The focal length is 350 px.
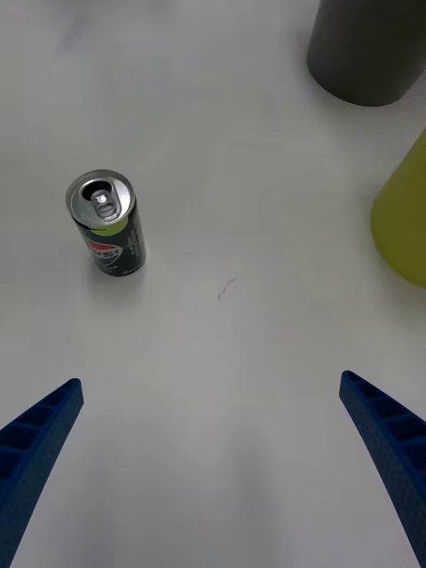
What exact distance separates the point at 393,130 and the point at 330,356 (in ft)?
1.070

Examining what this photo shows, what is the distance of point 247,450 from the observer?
30.6 centimetres

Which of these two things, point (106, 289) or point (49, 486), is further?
point (106, 289)

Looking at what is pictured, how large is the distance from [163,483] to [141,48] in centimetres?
52.2

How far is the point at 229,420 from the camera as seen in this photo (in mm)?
313

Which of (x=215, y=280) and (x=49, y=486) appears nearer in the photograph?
(x=49, y=486)

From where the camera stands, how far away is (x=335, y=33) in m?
0.419

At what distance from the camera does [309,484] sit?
0.987 ft

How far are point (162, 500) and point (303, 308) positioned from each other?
0.217m

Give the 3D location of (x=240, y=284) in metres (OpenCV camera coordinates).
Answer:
(0.032, -0.002, 0.361)

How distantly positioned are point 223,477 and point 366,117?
47.0 cm

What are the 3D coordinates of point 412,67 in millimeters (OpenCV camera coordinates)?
(249, -269, 423)

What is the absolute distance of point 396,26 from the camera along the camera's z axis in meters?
0.373

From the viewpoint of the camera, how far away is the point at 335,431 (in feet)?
1.043

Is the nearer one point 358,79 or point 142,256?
point 142,256

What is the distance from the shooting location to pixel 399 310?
36.7 cm

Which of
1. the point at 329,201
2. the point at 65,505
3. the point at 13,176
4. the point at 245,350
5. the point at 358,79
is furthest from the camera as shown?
the point at 358,79

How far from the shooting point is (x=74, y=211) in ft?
0.847

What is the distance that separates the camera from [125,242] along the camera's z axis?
11.44 inches

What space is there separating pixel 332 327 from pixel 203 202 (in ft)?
0.631

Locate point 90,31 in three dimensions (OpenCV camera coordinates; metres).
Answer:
(-0.160, -0.346, 0.466)

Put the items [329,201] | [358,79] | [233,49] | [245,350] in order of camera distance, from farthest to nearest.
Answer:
[233,49] > [358,79] > [329,201] > [245,350]

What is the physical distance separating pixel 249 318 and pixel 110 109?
1.000 feet
